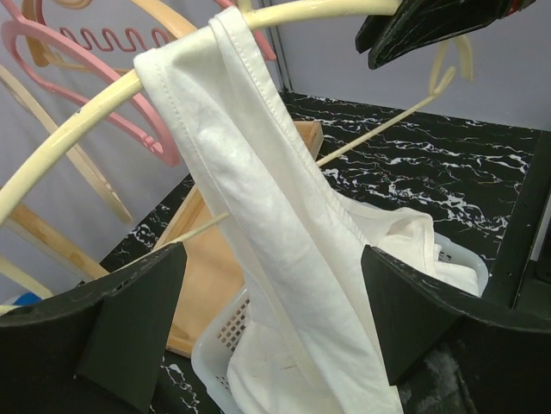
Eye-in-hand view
Prompt: If the smaller white basket at pixel (217, 342) is moved to line up with the still gripper, must that move be to the right?
(A) No (B) Yes
Response: (B) Yes

Prompt: The white garment at pixel (305, 241) right of jaws?
(A) No (B) Yes
Response: (B) Yes

Prompt: in the picture, is the smaller white basket at pixel (217, 342) down or up relative to the white garment at pixel (305, 241)?
(A) up (B) down
Response: (B) down

Prompt: To end up at the white garment at pixel (305, 241), does the smaller white basket at pixel (217, 342) have to move farther from the camera or closer to it?
(A) farther (B) closer
Response: (B) closer

